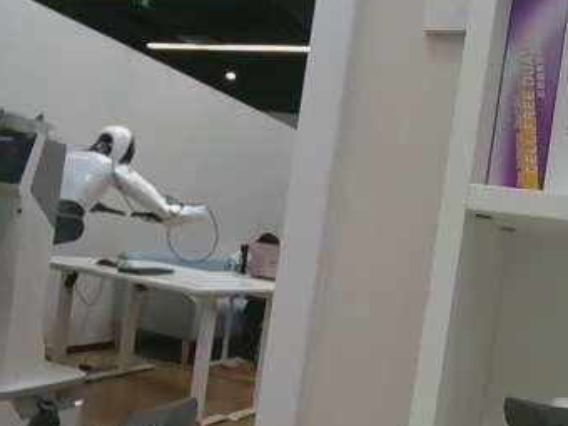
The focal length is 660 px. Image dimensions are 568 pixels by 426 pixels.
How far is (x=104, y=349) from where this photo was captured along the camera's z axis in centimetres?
432.5

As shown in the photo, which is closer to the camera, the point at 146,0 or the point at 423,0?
the point at 423,0

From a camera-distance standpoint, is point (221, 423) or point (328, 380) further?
point (221, 423)

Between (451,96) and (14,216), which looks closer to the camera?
(451,96)

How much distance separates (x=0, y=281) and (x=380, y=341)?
6.842ft

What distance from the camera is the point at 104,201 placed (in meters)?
3.497

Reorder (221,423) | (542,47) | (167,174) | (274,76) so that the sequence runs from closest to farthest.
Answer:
(542,47)
(221,423)
(167,174)
(274,76)

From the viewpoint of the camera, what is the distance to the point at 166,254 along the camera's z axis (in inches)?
169.84

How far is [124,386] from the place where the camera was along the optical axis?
371.0cm

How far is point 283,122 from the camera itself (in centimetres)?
579.8

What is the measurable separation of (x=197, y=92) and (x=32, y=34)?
132.9cm

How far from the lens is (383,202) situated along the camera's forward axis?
0.738m

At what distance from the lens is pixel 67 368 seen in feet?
9.381

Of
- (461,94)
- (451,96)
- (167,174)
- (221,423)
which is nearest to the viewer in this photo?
(461,94)

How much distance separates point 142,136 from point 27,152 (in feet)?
6.674

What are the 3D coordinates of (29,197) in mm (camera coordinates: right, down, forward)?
(-939, -52, 2485)

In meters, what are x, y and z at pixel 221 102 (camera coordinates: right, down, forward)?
(-0.477, -0.834, 5.124)

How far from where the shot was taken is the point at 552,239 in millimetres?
646

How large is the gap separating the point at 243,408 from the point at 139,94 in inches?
86.48

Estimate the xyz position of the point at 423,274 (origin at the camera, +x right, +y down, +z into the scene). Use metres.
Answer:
(0.152, 0.068, 0.711)

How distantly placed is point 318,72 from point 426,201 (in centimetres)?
19.9

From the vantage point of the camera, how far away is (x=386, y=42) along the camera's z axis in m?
0.753

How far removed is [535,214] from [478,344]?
0.612 feet
